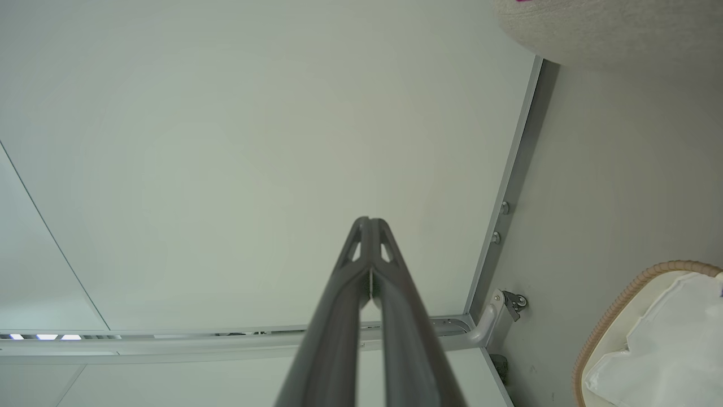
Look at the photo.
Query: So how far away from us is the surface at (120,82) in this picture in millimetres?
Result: approx. 515 mm
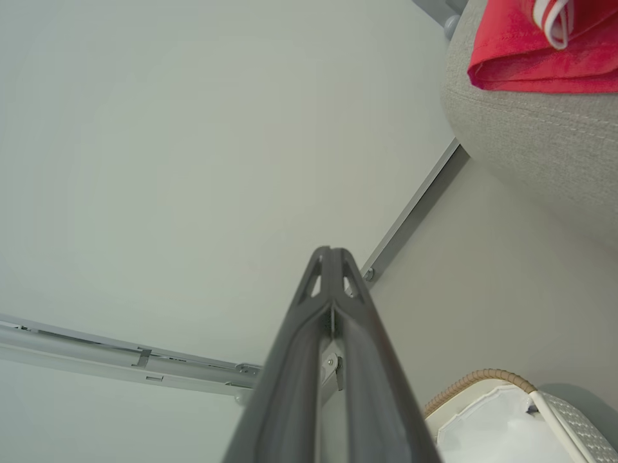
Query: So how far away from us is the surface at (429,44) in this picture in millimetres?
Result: approx. 544 mm
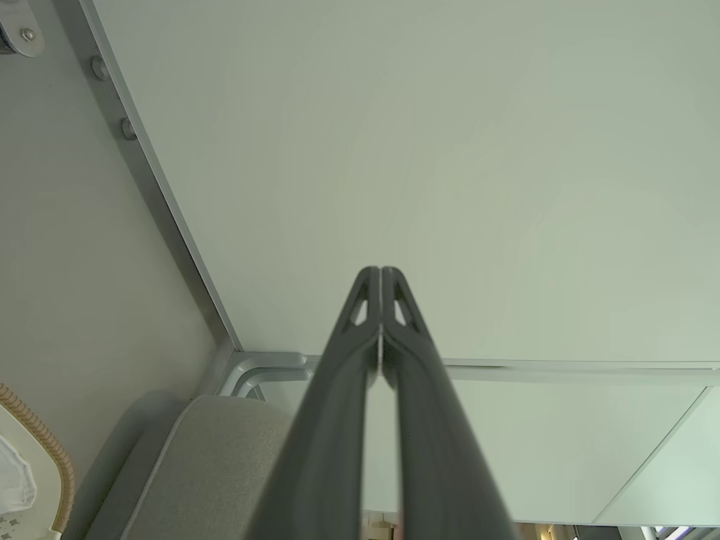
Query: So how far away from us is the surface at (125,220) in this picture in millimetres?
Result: approx. 634 mm
